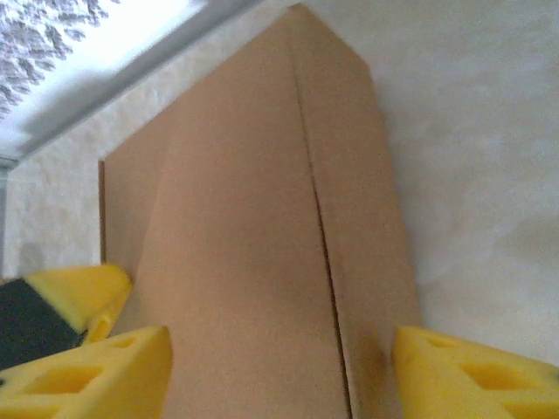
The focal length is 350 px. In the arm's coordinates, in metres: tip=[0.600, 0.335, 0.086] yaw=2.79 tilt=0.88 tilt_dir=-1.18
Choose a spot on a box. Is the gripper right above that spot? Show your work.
Box: at (253, 224)
Where the gripper would land: (307, 335)
Error right in the picture ≈ -0.022 m
Error up in the picture ≈ 0.036 m
Picture right, in the arm's axes = (cos(yaw), sin(yaw)) = (cos(2.79), sin(2.79)) = (-0.939, 0.344)
Picture up, in the arm's axes = (-sin(yaw), cos(yaw)) = (-0.344, -0.939)
Move = error right × picture right + error up × picture up = -0.022 × (-0.939, 0.344) + 0.036 × (-0.344, -0.939) = (0.008, -0.041) m
Goal = tip + move = (0.600, 0.335) + (0.008, -0.041) = (0.608, 0.294) m
Distance to move = √(0.008² + (-0.041)²) = 0.042 m
Lined up (within 0.02 m)? 0.042 ≥ 0.02, so no
